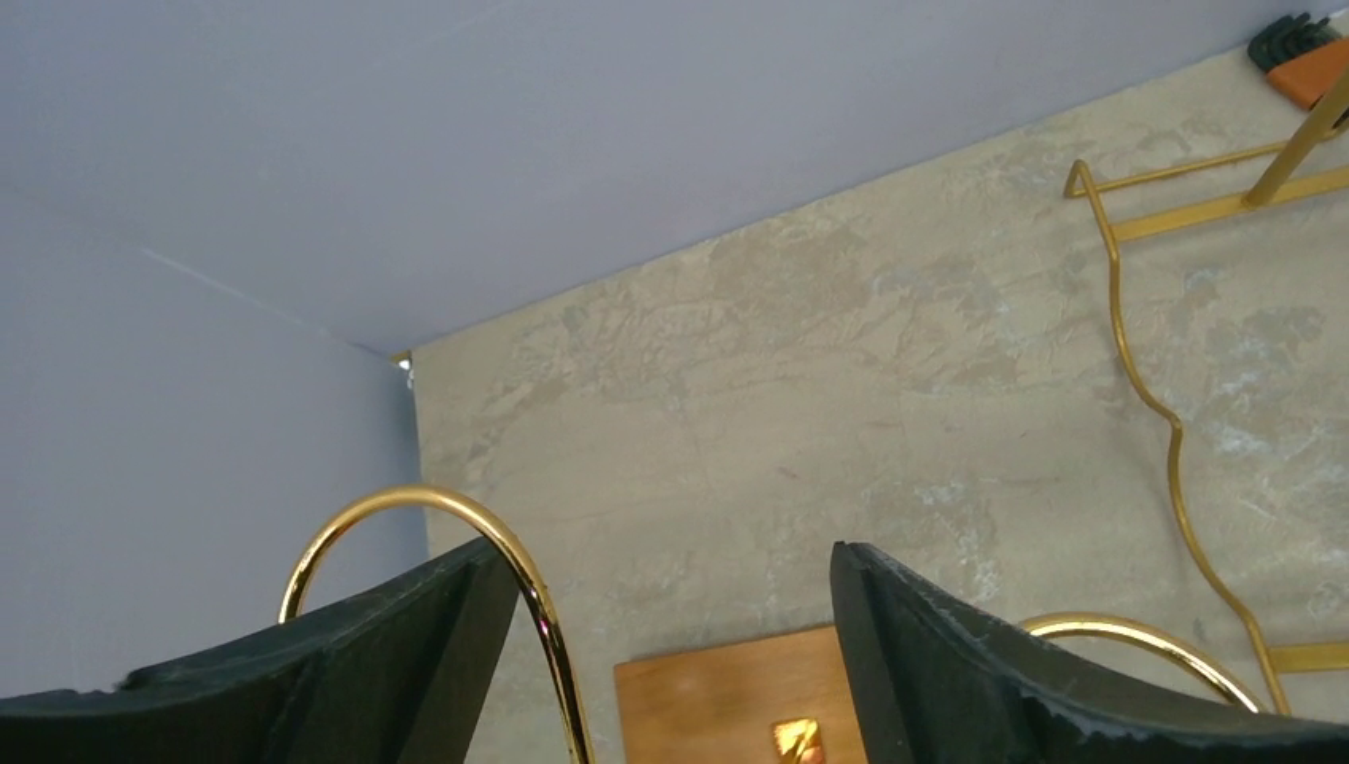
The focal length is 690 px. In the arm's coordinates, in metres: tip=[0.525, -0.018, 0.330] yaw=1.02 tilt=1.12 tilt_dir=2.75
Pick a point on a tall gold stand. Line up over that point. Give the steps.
Tall gold stand: pixel (1286, 659)
Going straight down, the gripper lands at: (816, 542)
Error right in the picture ≈ 0.236 m
Error up in the picture ≈ -0.061 m
Picture right, in the arm's axes = (cos(yaw), sin(yaw)) = (cos(1.02), sin(1.02)) = (0.523, 0.852)
Picture up, in the arm's axes = (-sin(yaw), cos(yaw)) = (-0.852, 0.523)
Move = error right × picture right + error up × picture up = 0.236 × (0.523, 0.852) + (-0.061) × (-0.852, 0.523) = (0.175, 0.169) m
Target = tip + move = (0.525, -0.018) + (0.175, 0.169) = (0.700, 0.151) m
Length of the move = √(0.175² + 0.169²) = 0.243 m
Lined up before moving (within 0.02 m)? 0.243 ≥ 0.02, so no
